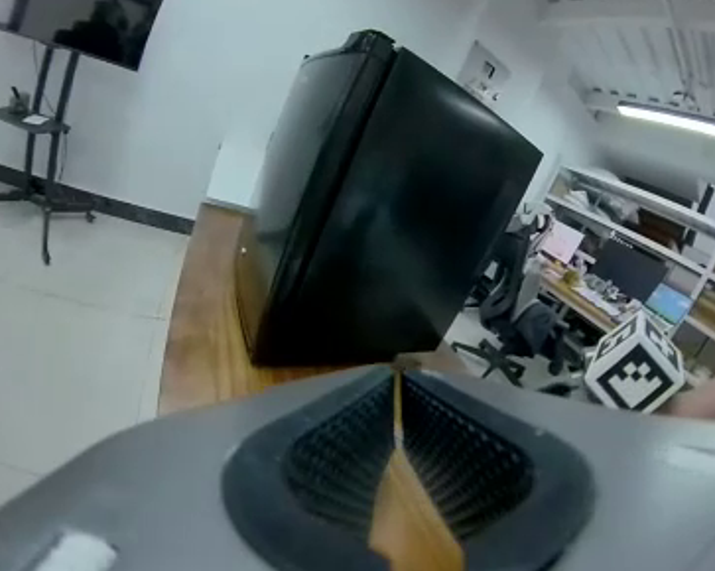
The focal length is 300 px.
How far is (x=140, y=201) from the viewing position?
171.2 centimetres

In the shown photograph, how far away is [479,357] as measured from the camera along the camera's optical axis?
2.146m

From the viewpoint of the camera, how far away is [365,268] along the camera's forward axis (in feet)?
1.398

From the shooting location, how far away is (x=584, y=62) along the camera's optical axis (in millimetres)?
1985

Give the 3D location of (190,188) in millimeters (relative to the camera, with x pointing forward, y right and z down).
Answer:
(1775, -1116, -597)

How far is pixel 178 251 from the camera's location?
5.950 ft

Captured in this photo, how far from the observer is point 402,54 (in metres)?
0.263

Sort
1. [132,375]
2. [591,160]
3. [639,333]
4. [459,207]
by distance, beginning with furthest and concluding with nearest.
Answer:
[591,160], [132,375], [459,207], [639,333]

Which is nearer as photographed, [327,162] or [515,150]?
[327,162]

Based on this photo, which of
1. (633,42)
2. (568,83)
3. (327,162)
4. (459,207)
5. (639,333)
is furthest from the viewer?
(568,83)

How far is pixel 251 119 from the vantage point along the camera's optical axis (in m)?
1.649

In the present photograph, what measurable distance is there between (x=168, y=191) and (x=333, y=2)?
5.347 feet

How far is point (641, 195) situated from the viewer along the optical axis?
2198 millimetres

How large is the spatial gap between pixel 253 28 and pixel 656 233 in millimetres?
5557

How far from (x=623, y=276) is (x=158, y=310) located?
3.275 m

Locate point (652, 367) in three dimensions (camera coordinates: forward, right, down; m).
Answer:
(0.179, 0.237, 0.081)

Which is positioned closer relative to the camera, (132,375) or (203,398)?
(203,398)

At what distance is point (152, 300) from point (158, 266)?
0.299m

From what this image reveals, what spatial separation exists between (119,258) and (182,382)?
5.280 ft

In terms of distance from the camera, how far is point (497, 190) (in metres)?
0.433

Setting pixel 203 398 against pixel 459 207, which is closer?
pixel 203 398

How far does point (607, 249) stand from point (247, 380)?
2.958 m

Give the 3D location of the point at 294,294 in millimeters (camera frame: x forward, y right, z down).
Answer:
(407, -85, 13)
